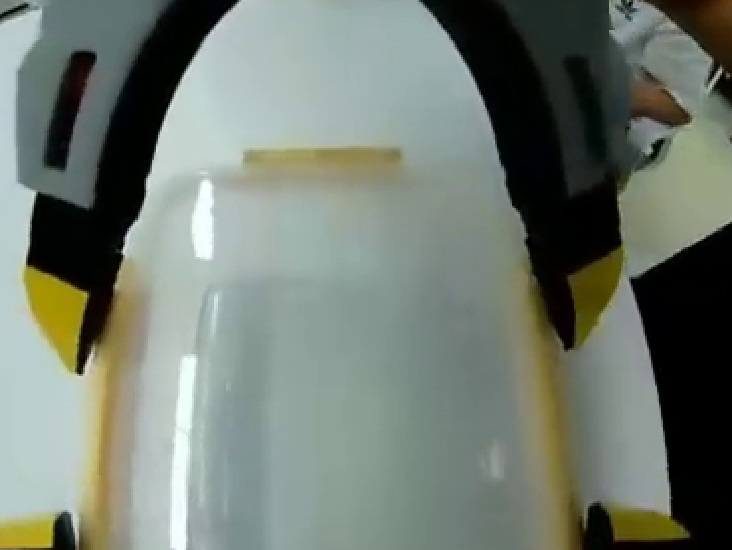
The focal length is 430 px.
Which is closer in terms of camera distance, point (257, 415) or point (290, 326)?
point (257, 415)

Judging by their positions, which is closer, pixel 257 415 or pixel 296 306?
pixel 257 415

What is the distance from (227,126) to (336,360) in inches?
7.29

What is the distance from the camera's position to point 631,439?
189mm

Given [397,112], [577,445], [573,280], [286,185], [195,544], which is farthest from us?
[397,112]

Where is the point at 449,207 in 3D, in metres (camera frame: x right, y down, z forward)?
(0.050, -0.041, 0.251)

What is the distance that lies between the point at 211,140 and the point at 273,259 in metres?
0.12

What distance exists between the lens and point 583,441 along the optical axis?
0.612 ft

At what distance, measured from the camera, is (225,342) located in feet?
0.61

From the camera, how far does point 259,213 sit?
227mm

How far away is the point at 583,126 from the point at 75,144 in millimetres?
97

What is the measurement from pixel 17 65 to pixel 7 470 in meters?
0.47

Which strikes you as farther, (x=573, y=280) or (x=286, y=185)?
(x=286, y=185)

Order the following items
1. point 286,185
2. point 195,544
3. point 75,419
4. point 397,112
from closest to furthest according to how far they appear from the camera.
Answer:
1. point 195,544
2. point 75,419
3. point 286,185
4. point 397,112

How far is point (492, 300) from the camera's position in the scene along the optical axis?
219 mm

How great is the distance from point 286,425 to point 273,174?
0.15 meters

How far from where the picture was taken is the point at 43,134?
61mm

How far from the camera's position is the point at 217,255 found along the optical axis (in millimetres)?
210

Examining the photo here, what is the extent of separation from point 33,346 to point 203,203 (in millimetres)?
129

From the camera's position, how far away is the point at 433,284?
8.48 inches

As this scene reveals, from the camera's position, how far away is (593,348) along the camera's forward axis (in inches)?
8.44

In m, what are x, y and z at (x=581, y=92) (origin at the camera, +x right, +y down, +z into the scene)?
(0.041, -0.035, 0.068)

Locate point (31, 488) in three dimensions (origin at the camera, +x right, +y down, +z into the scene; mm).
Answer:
(-163, 101, 141)
